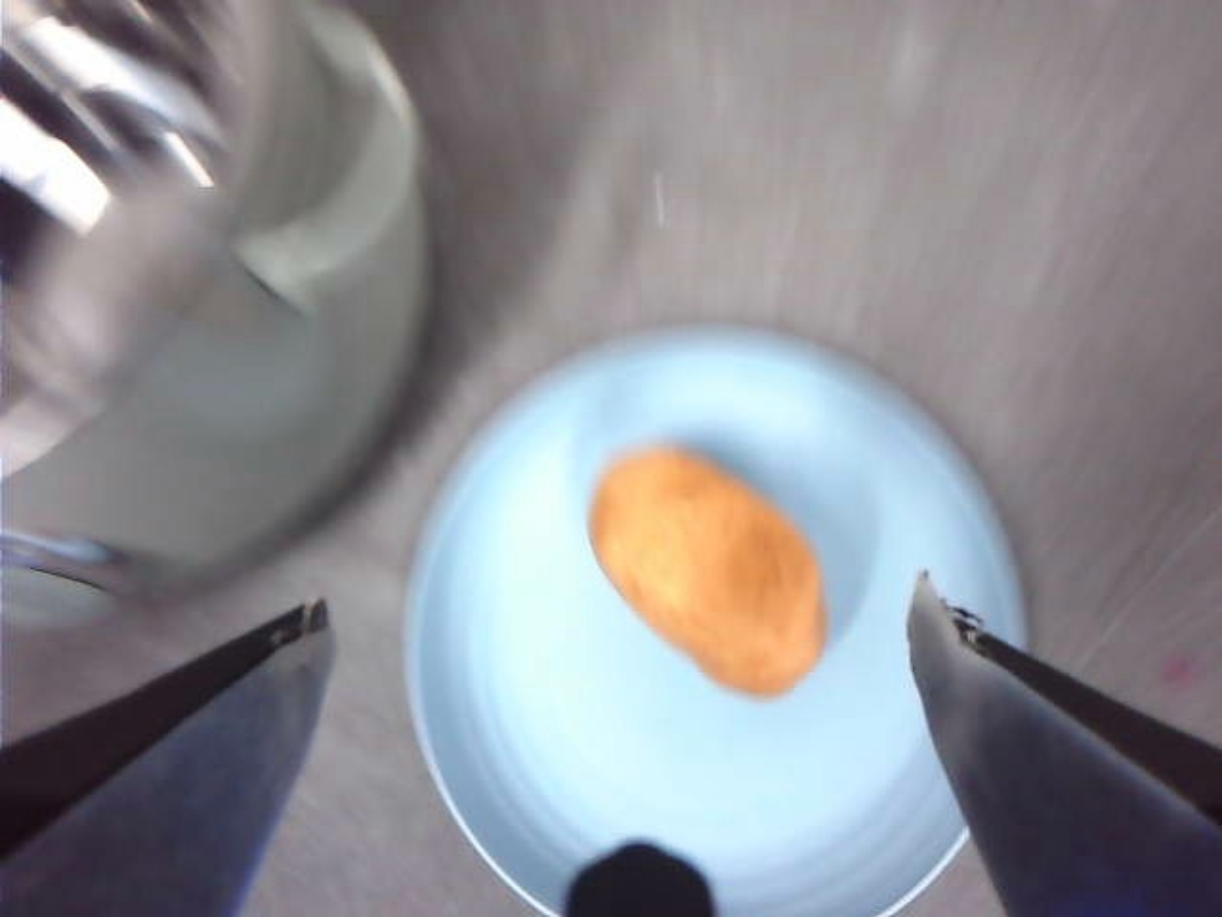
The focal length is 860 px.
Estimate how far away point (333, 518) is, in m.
0.335
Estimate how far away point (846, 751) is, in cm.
28.7
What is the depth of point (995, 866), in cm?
10.9
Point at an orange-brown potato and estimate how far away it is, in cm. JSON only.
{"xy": [701, 554], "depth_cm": 25.4}
